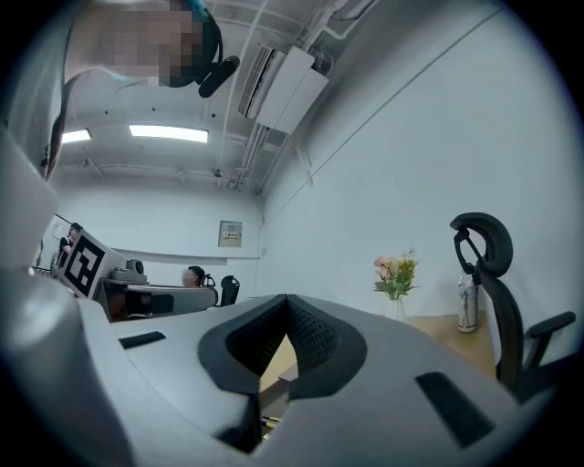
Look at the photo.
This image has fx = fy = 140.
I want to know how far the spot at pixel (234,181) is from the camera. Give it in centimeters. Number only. 281.4
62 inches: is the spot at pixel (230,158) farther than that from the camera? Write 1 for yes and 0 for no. 1
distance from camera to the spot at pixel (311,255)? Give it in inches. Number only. 56.9
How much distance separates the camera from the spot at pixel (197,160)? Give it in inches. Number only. 89.3
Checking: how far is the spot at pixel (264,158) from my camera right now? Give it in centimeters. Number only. 246.4
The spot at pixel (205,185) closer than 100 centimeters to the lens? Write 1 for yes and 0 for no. 0
